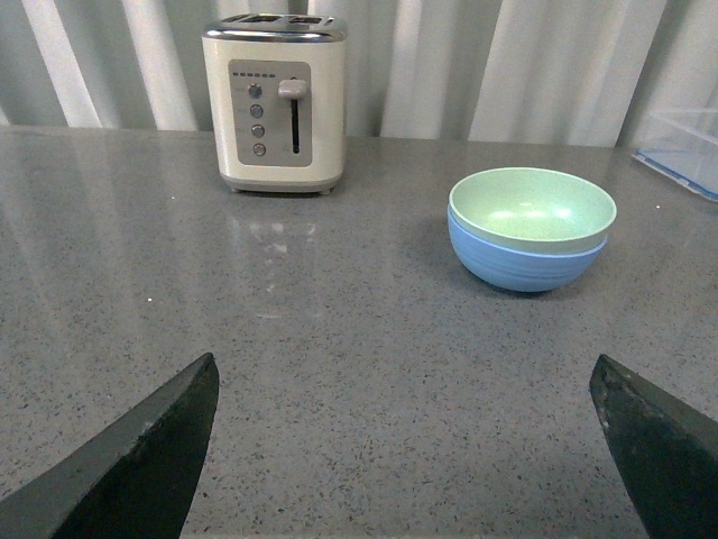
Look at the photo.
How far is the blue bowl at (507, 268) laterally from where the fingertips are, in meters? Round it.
Should be 0.11 meters to the right.
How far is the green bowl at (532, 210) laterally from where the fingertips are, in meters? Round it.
Should be 0.16 meters to the right.
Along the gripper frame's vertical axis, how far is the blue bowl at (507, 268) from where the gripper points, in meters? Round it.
The gripper should go 0.10 meters down.
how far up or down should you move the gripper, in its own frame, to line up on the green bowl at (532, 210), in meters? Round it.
Shift 0.10 meters down.
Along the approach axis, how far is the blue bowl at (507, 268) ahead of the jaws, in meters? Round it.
0.23 meters.
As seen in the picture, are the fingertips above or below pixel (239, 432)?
The fingertips appear above pixel (239, 432) in the picture.
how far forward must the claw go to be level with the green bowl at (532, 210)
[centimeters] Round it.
Roughly 34 centimeters.
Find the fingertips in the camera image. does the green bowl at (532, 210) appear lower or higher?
In the camera image, the green bowl at (532, 210) appears higher than the fingertips.
